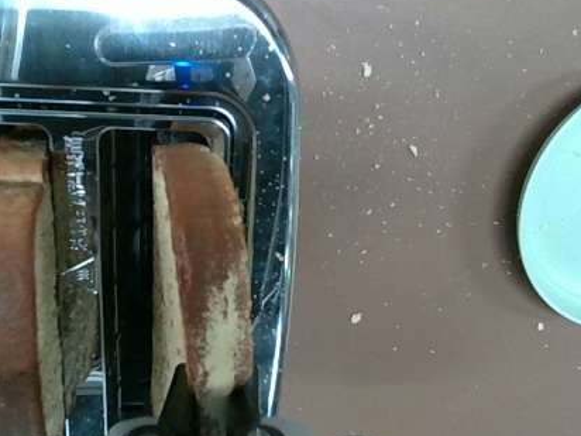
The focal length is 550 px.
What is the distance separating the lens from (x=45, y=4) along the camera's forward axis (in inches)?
6.09

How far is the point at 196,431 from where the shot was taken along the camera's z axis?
0.144 meters

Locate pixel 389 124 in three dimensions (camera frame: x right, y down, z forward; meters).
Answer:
(0.067, -0.064, 0.376)

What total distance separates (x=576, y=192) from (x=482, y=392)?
7.04 inches

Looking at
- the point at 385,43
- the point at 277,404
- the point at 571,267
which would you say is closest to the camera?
the point at 277,404

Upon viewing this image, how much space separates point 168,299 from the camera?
16.0cm

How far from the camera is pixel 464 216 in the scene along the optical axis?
408 millimetres

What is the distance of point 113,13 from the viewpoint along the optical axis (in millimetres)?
159

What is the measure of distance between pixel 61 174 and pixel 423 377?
1.188 ft

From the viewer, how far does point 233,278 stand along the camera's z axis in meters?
0.143

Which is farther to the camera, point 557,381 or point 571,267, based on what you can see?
point 557,381

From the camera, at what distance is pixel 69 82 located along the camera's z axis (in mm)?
163

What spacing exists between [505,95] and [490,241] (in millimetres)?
109

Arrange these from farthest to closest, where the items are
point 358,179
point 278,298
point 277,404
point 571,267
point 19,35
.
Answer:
point 571,267 > point 358,179 > point 277,404 > point 278,298 > point 19,35

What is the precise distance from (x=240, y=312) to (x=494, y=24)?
0.999 feet

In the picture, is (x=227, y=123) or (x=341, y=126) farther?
(x=341, y=126)

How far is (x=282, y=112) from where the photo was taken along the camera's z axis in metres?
0.178

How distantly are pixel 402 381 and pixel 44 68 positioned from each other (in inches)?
14.88

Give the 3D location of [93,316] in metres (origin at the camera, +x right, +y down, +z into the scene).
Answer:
(-0.072, 0.036, 0.197)

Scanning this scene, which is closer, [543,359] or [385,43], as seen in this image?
[385,43]

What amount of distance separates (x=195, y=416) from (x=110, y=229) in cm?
7.4

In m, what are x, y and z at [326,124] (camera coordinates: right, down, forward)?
(0.024, -0.063, 0.369)

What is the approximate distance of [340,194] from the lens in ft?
1.272
